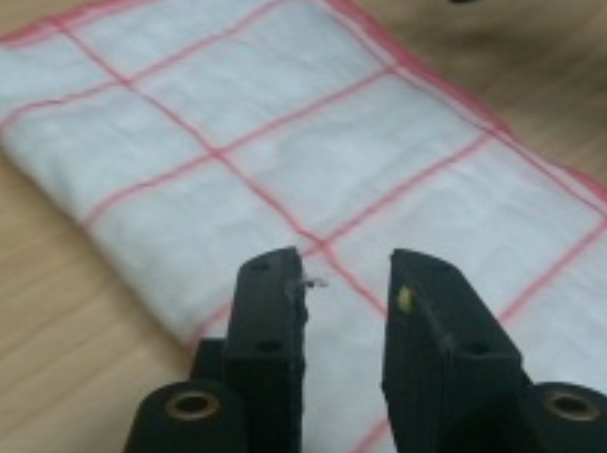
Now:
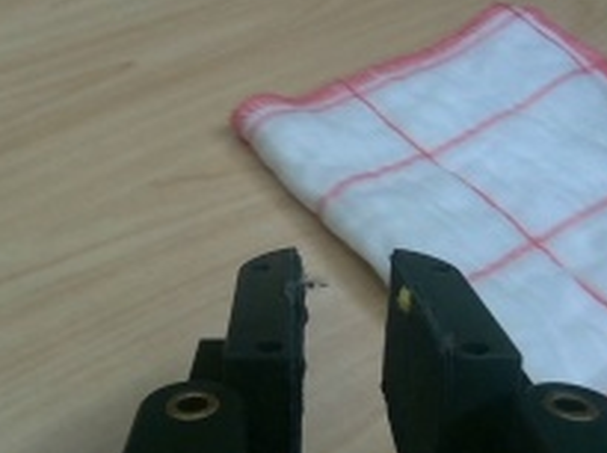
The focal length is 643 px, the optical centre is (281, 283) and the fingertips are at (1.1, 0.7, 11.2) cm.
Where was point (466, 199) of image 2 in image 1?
[149, 118]
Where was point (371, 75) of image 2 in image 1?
[84, 11]
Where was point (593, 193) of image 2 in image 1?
[287, 106]
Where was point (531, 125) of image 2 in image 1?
[237, 48]
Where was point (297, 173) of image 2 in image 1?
out of view
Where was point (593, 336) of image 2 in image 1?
[253, 233]
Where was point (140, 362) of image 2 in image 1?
out of view
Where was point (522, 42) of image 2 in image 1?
out of view
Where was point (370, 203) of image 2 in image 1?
[39, 126]
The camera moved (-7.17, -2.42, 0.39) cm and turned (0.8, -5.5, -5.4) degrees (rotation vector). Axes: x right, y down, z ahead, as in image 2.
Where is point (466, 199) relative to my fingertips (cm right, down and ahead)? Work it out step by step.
Same point in image 1: (149, 118)
Lens distortion: small
Corrected for the turn = (149, 118) rotated by (-0.8, 5.5, 5.4) degrees = (228, 121)
Shift in x = 228 - 466 = -238 px
Pixels from centre = 228 - 281 = -53 px
Depth = (focal length * move right - pixels from centre * move ahead) / shift = (643 * (-7.17) - (-53) * 0.39) / (-238) = (-4610.31 - (-20.67)) / (-238) = -4589.64 / (-238) = 19.3 cm
Right of the camera = (x - centre x) * depth / focal length = (466 - 281) * 19.3 / 643 = 5.6 cm
Down from the camera = (y - centre y) * depth / focal length = (199 - 283) * 19.3 / 643 = -2.5 cm
Offset = (right, down, depth) - fingertips = (5.6, -2.5, 19.3) - (1.1, 0.7, 11.2) = (4.5, -3.2, 8.1) cm
Between the fingers? no
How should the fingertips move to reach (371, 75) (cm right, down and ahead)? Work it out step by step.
Same point in image 1: (84, 11)
Lens distortion: small
Corrected for the turn = (84, 11) rotated by (-0.8, 5.5, 5.4) degrees = (176, 13)
Shift in x = 176 - 371 = -195 px
Pixels from centre = 176 - 281 = -105 px
Depth = (focal length * move right - pixels from centre * move ahead) / shift = (643 * (-7.17) - (-105) * 0.39) / (-195) = (-4610.31 - (-40.95)) / (-195) = -4569.36 / (-195) = 23.4 cm
Right of the camera = (x - centre x) * depth / focal length = (371 - 281) * 23.4 / 643 = 3.3 cm
Down from the camera = (y - centre y) * depth / focal length = (75 - 283) * 23.4 / 643 = -7.6 cm
Offset = (right, down, depth) - fingertips = (3.3, -7.6, 23.4) - (1.1, 0.7, 11.2) = (2.2, -8.3, 12.2) cm
Between the fingers? no
